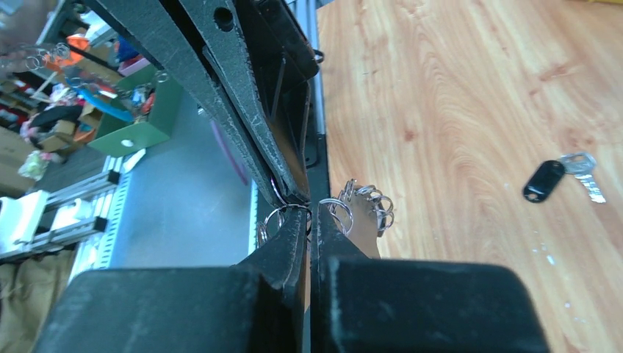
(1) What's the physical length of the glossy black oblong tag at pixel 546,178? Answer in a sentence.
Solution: At full length, the glossy black oblong tag at pixel 546,178 measures close to 49 millimetres.
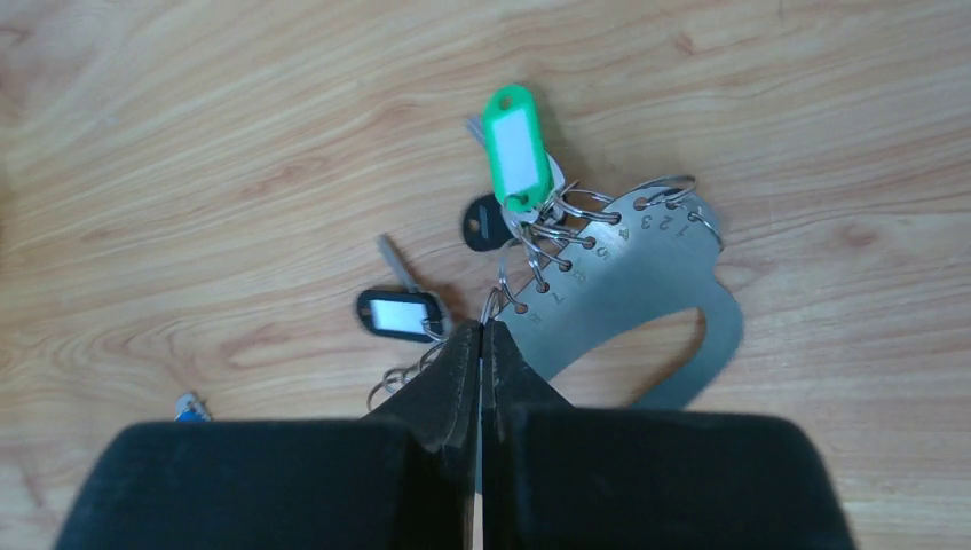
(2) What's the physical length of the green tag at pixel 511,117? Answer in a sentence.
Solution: At full length, the green tag at pixel 511,117 measures close to 45 millimetres.
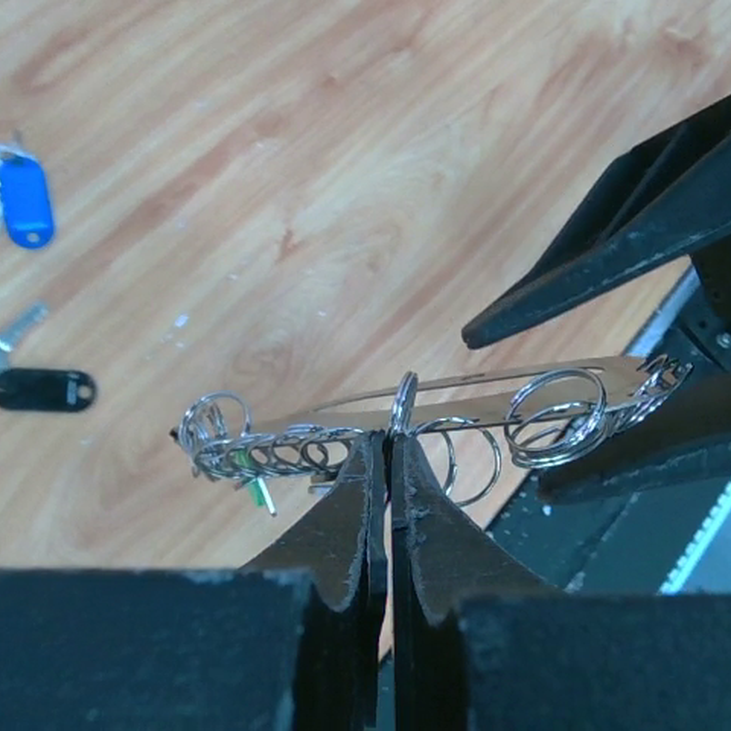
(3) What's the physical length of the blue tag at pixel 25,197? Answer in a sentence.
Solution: At full length, the blue tag at pixel 25,197 measures close to 48 millimetres.
